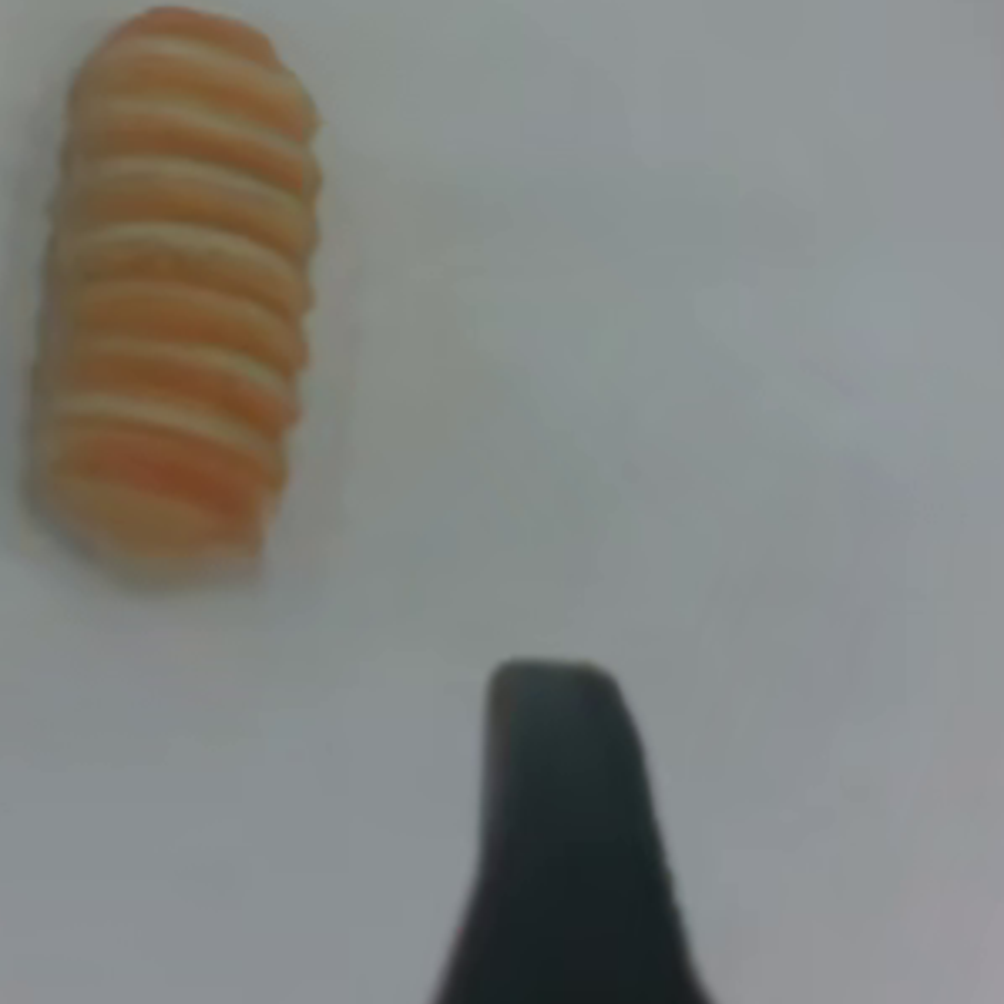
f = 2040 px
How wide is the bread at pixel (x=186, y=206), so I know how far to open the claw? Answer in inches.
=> 2.4 inches
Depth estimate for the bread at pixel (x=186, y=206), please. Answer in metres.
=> 0.467 metres
